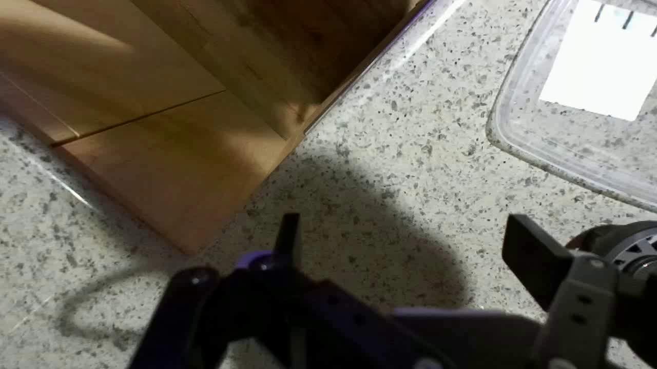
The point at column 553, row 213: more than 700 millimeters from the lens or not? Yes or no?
No.
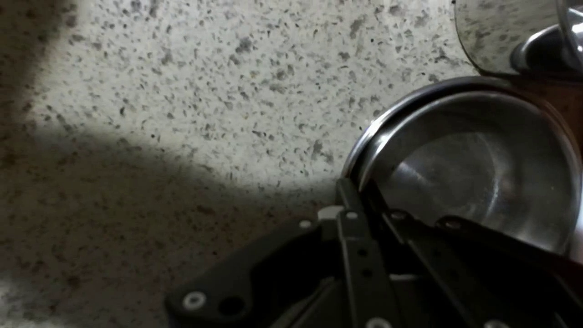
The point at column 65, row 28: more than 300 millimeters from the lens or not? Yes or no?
No.
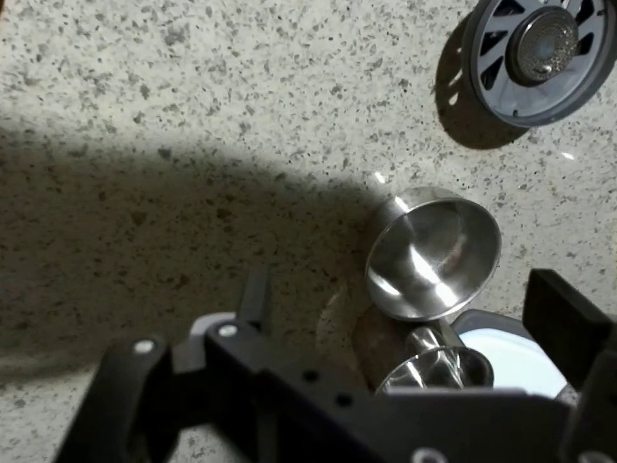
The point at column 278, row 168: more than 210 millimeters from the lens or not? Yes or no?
Yes.
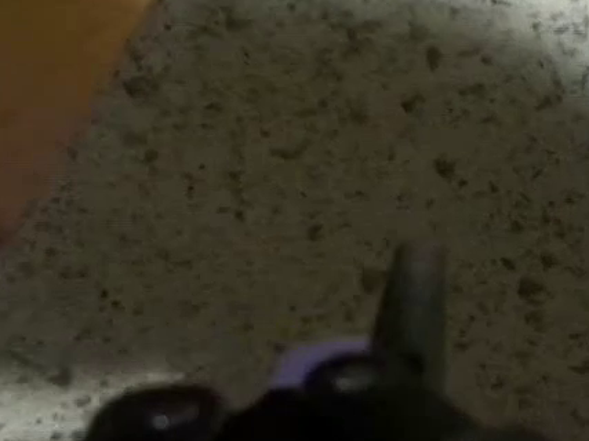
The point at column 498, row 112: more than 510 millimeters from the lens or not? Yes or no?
No.
